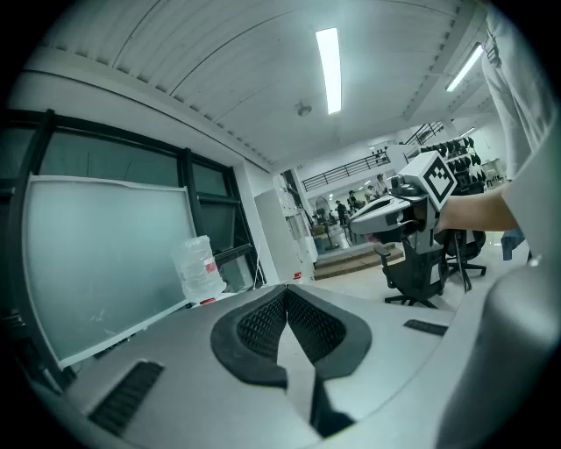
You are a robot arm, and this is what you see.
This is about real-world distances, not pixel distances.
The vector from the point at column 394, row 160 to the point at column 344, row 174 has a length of 10.2 ft.
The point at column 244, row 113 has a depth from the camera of 5.0 ft.
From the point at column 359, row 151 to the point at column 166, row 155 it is 28.6 ft.
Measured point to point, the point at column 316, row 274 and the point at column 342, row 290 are 2.5 ft apart.
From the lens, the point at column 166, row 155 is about 4.1 ft away.
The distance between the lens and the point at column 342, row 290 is 6.0 ft.
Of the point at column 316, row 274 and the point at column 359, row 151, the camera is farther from the point at column 359, row 151.
